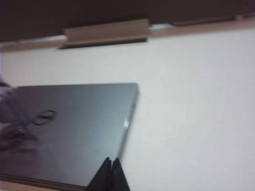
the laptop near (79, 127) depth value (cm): 30
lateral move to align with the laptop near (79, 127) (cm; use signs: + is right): -8
